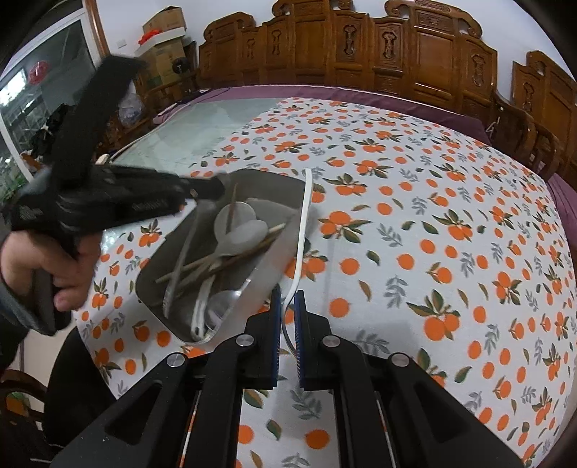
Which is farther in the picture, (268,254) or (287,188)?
(287,188)

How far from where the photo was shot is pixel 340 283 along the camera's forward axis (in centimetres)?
22.6

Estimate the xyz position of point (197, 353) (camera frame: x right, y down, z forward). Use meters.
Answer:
(-0.093, 0.115, 0.198)

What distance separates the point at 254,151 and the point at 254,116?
0.703 ft

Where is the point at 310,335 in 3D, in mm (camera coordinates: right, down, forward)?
(9, 36, 81)

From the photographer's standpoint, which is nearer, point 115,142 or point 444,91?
point 444,91

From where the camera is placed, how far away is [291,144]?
1.343ft

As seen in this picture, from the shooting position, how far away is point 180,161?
461 mm

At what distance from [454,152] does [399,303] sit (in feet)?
1.24

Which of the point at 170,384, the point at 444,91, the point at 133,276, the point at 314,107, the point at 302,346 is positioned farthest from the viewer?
the point at 444,91

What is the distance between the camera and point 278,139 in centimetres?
42.8

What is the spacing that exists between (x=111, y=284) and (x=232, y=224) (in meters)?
0.23

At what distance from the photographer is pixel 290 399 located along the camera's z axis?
164mm

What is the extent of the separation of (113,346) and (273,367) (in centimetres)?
28.7

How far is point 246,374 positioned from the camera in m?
0.06

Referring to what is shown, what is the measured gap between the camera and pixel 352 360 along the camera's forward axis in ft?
0.21

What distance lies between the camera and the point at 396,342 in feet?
0.59
